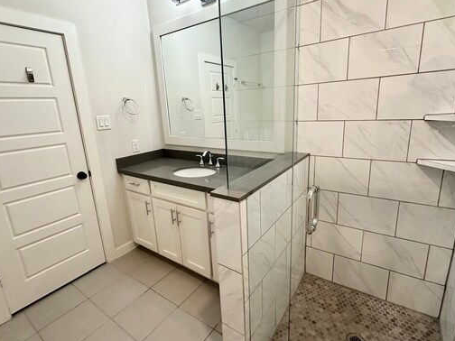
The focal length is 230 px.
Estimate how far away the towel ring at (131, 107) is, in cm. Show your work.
Edges: (130, 97), (130, 115)
Real size ≈ 16.2 cm
Size in pixels = 115 − 97 = 18 px
Distance from the camera = focal length × real size / size in pixels = 230 × 16.2 / 18 = 207.0 cm
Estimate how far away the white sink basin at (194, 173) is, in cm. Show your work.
Edges: (173, 172), (216, 172)
Real size ≈ 38.4 cm
Size in pixels = 216 − 173 = 43 px
Distance from the camera = focal length × real size / size in pixels = 230 × 38.4 / 43 = 205.4 cm
